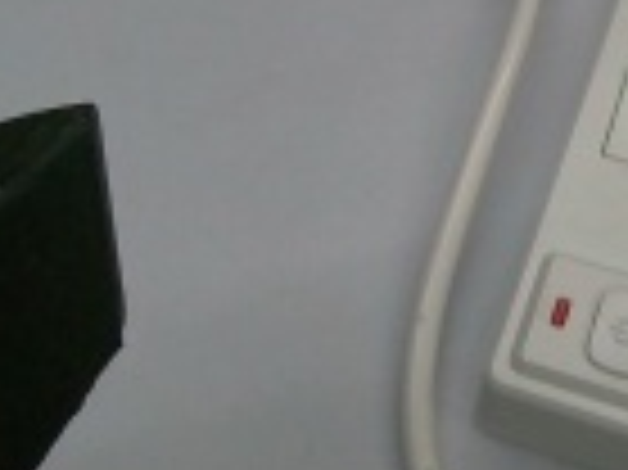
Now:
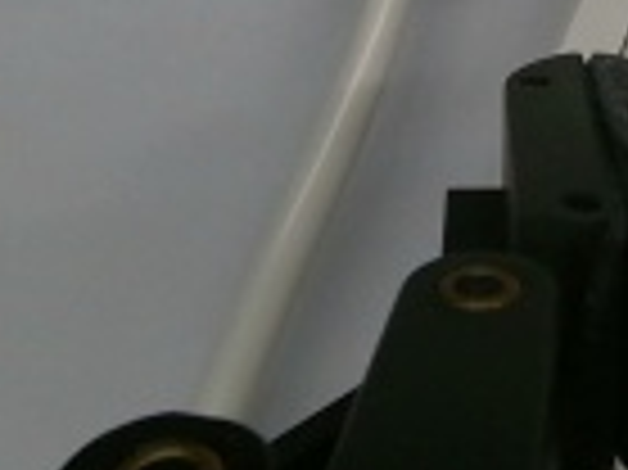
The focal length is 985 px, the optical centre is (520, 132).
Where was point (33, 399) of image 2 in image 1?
[363, 186]
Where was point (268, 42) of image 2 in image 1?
[459, 22]
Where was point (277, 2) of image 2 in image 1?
[460, 4]
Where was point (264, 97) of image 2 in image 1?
[461, 47]
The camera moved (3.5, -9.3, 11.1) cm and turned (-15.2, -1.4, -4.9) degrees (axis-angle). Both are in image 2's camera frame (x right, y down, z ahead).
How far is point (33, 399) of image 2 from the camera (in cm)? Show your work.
Match in image 1: (363, 186)
Lens distortion: small
With the camera's turn undone = (363, 186) rotated by (15.2, 1.4, 4.9) degrees = (392, -91)
Shift in y = -91 - 399 = -490 px
Pixels from centre = -91 - 132 = -223 px
Depth = (focal length * move down - pixels from centre * move ahead) / shift = (985 * (-9.3) - (-223) * 11.1) / (-490) = (-9160.5 - (-2475.3)) / (-490) = -6685.2 / (-490) = 13.6 cm
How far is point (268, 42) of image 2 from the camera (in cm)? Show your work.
Match in image 1: (459, 22)
Lens distortion: small
With the camera's turn undone = (459, 22) rotated by (15.2, 1.4, 4.9) degrees = (502, -261)
Shift in y = -261 - 42 = -303 px
Pixels from centre = -261 - 132 = -393 px
Depth = (focal length * move down - pixels from centre * move ahead) / shift = (985 * (-9.3) - (-393) * 11.1) / (-303) = (-9160.5 - (-4362.3)) / (-303) = -4798.2 / (-303) = 15.8 cm
